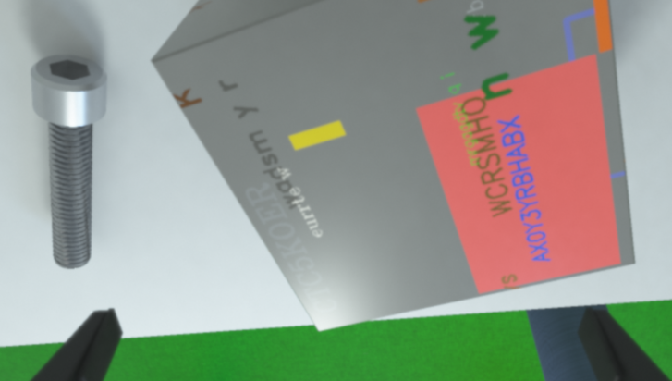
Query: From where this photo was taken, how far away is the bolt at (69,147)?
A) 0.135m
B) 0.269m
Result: B)
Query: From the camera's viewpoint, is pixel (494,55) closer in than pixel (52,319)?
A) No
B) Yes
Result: B)
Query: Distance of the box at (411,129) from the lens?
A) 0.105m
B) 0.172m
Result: B)
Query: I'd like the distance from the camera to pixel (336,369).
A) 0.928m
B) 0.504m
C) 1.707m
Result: C)
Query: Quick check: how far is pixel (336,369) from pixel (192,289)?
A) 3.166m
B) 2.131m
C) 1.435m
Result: C)
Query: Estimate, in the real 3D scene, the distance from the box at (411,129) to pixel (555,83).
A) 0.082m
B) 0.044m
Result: B)
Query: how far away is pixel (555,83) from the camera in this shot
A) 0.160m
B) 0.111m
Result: A)
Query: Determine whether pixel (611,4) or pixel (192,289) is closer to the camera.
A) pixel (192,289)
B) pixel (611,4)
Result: B)
